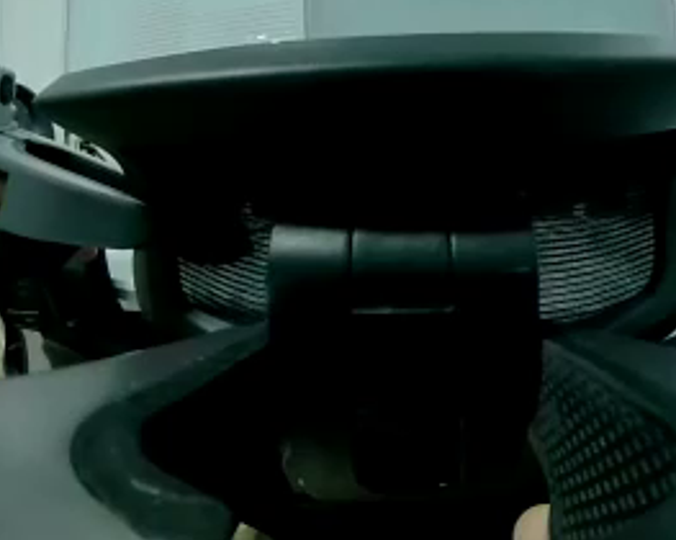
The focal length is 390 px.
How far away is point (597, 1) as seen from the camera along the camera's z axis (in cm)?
81.7

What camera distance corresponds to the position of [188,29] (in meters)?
1.27

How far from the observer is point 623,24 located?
0.82 metres

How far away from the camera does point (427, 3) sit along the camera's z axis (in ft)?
3.23

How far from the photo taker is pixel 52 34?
5.042 feet

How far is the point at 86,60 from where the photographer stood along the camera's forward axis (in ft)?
4.85

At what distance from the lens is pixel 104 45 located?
142.0 centimetres
